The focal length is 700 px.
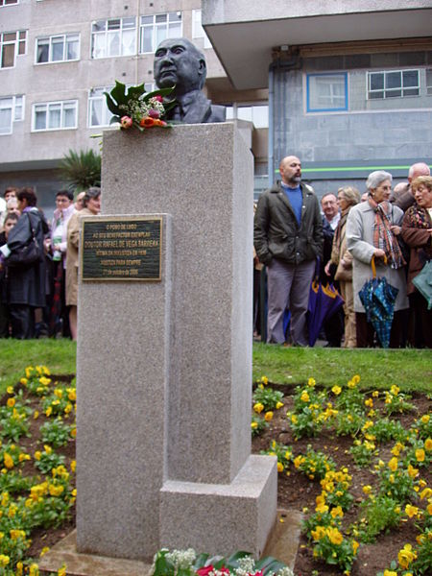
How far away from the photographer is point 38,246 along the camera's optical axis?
30.2 feet

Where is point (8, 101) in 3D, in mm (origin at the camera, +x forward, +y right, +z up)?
(33062, -9842, 8842)

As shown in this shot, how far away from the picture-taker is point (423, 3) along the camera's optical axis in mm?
15930

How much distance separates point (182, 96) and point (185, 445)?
7.40 ft

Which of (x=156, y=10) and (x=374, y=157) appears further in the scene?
(x=156, y=10)

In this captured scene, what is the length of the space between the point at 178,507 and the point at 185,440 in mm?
368

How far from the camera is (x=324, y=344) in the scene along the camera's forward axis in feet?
32.8

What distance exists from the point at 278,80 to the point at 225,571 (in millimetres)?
16714

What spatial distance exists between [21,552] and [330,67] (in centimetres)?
1638

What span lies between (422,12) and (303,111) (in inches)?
144

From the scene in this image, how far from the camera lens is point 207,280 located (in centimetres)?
389

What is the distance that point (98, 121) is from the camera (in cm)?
3111

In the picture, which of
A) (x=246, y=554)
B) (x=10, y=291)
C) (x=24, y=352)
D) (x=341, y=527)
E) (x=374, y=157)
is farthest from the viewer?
(x=374, y=157)

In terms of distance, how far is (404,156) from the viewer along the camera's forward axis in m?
17.6

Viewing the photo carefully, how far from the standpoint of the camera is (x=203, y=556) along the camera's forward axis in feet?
11.1

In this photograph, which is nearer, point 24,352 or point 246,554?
point 246,554

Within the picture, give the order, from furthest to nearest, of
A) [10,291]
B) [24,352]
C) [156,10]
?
[156,10] > [10,291] > [24,352]

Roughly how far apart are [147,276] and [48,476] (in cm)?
194

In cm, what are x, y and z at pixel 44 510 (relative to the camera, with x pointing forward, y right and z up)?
(435, -107, -139)

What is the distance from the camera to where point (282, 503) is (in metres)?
4.60

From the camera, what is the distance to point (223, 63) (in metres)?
19.2

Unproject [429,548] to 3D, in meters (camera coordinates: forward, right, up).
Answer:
(3.61, 1.11, -1.35)

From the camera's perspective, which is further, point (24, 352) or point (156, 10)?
point (156, 10)
